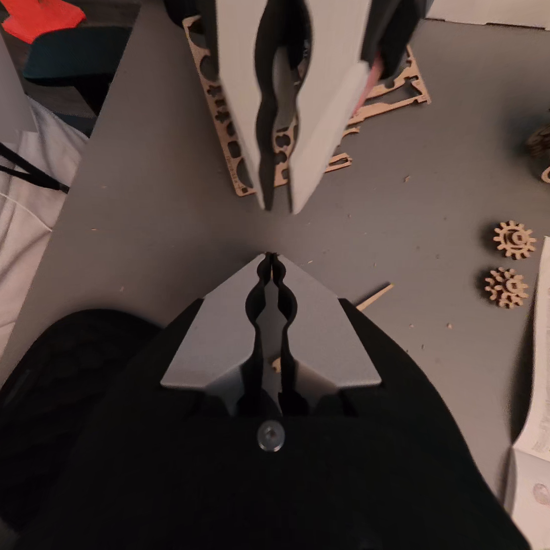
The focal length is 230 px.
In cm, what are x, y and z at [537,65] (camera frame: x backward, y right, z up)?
(-20.9, 23.8, 19.1)

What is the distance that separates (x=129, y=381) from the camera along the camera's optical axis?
0.065 m

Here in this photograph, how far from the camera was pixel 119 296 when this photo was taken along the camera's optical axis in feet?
0.569

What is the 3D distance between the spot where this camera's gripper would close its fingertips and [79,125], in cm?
142.2

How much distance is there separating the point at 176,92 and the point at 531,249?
31.6 centimetres

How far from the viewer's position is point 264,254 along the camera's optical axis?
0.133 meters

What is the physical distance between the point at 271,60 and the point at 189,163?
0.115 m

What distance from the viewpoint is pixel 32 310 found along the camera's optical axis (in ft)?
0.564

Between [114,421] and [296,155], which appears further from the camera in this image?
[296,155]

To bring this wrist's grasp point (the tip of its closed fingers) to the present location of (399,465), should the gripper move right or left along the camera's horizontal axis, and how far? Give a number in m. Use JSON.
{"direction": "right", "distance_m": 0.026}

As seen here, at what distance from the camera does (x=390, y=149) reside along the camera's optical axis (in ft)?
0.641

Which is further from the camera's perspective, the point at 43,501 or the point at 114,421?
the point at 43,501

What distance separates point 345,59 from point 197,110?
170 millimetres

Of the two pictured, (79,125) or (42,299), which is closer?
(42,299)

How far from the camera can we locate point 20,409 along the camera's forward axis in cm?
14.0

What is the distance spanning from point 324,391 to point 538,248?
222 mm

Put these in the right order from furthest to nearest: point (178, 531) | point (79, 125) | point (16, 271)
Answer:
1. point (79, 125)
2. point (16, 271)
3. point (178, 531)

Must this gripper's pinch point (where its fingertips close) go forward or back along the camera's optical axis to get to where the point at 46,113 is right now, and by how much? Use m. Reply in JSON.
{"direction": "forward", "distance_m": 0.097}

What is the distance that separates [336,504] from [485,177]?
249mm

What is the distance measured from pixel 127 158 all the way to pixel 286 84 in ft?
0.495

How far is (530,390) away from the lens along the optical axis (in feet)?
0.508

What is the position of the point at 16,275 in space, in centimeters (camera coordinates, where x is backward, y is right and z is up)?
(-20.6, -23.1, -0.1)

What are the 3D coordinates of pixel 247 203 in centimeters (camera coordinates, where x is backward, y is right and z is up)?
(-18.8, -2.3, 5.8)

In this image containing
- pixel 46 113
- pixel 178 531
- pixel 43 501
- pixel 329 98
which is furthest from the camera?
pixel 46 113

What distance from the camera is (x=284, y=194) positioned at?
18.9cm

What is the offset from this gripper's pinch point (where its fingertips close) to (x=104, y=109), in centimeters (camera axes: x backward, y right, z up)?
(-5.6, -15.3, 13.7)

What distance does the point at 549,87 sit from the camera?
20.4cm
